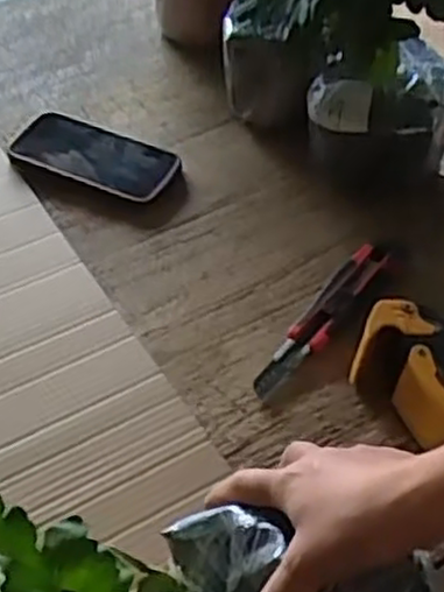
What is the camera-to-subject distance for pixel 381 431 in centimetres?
61.7

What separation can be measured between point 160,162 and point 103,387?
0.843 ft

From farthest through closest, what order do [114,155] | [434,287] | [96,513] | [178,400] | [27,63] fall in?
[27,63] > [114,155] > [434,287] > [178,400] > [96,513]

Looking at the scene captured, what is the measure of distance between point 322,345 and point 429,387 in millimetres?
104

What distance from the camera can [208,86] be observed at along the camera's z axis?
35.57 inches

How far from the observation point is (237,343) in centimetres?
67.5

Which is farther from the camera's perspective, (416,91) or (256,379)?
(416,91)

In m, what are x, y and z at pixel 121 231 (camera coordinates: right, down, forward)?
(-0.089, -0.057, 0.757)

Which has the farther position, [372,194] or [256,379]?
[372,194]

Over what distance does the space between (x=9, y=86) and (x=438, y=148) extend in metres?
0.44

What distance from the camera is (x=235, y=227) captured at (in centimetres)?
75.9

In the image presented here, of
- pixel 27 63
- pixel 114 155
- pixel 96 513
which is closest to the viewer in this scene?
pixel 96 513

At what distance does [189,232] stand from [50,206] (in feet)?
0.42

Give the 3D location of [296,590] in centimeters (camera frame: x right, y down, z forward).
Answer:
(3.5, 13.7, 38.9)

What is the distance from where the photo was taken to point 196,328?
2.240ft

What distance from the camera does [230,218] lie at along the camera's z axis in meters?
0.77

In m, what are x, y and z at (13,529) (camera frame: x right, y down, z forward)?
(-0.099, 0.111, 0.395)

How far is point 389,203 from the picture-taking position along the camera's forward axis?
0.76m

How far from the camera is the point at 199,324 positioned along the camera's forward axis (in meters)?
0.69

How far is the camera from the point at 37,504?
0.57m

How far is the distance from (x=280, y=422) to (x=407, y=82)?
318 millimetres

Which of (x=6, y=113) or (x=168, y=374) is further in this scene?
(x=6, y=113)

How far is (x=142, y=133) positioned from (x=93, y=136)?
0.164 ft
